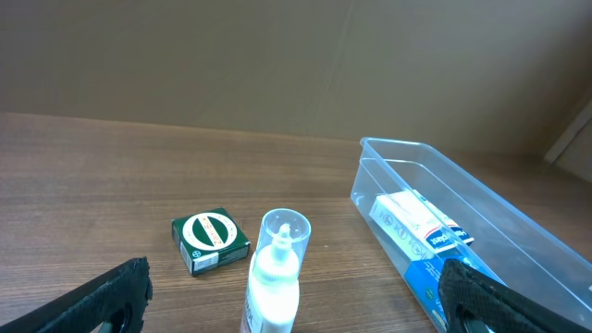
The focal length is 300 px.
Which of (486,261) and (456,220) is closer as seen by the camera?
(486,261)

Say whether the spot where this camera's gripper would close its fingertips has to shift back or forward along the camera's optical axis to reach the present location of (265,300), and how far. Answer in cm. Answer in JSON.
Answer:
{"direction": "forward", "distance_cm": 8.5}

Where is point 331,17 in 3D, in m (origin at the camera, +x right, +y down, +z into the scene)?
(0.065, -0.273, 0.544)

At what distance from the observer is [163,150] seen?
493 millimetres

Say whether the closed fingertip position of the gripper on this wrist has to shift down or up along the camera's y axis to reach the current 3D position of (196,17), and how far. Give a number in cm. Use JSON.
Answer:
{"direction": "up", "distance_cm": 28.1}

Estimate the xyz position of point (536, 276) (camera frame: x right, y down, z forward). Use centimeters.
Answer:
(25.2, 11.4, 31.1)

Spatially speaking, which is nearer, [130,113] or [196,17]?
[196,17]

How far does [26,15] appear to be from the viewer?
438 mm

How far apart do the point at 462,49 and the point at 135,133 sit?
68.1cm

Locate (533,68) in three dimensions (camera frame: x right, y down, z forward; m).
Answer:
(0.576, -0.239, 0.721)

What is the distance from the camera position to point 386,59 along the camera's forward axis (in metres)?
0.61

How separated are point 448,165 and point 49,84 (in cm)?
65.0

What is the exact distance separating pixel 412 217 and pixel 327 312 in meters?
0.14

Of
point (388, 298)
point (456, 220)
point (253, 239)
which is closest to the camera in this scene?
point (388, 298)

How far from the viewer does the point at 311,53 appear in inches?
22.49

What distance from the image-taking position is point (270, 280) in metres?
0.18

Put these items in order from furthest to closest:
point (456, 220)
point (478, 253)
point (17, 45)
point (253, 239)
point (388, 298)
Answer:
point (17, 45) → point (456, 220) → point (478, 253) → point (253, 239) → point (388, 298)

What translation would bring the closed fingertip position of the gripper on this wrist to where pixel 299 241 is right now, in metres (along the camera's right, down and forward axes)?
(0.003, 0.009, 0.078)

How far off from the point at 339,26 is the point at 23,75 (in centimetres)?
53.7

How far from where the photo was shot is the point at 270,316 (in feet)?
0.58

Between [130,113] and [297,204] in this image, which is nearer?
[297,204]

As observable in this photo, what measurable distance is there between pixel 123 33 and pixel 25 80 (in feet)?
0.57

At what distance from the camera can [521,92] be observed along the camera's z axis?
752 millimetres

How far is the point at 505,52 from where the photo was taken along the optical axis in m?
0.68

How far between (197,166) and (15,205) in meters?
0.22

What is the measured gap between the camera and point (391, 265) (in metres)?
0.37

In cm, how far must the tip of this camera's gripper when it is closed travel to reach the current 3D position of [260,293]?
10.0
